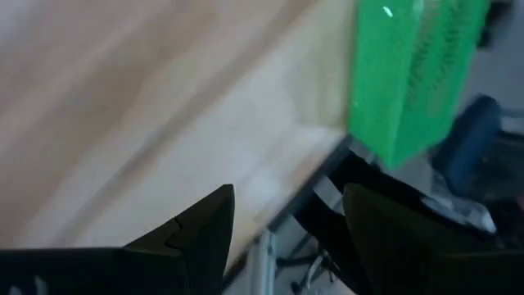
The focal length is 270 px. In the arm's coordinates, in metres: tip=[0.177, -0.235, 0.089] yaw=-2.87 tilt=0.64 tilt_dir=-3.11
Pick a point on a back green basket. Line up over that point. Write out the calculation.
Back green basket: at (403, 68)
Spot straight below the gripper: (194, 122)
Error right in the picture ≈ 0.155 m
Error up in the picture ≈ 0.027 m
Picture right, in the arm's axes = (cos(yaw), sin(yaw)) = (cos(-2.87), sin(-2.87)) = (-0.963, -0.268)
Picture up, in the arm's axes = (-sin(yaw), cos(yaw)) = (0.268, -0.963)
Move = error right · picture right + error up · picture up = 0.155 · (-0.963, -0.268) + 0.027 · (0.268, -0.963) = (-0.142, -0.068) m
Goal = tip + move = (0.177, -0.235) + (-0.142, -0.068) = (0.035, -0.303) m
Length of the move = √((-0.142)² + (-0.068)²) = 0.157 m
Already lined up (within 0.02 m)? 0.157 ≥ 0.02, so no
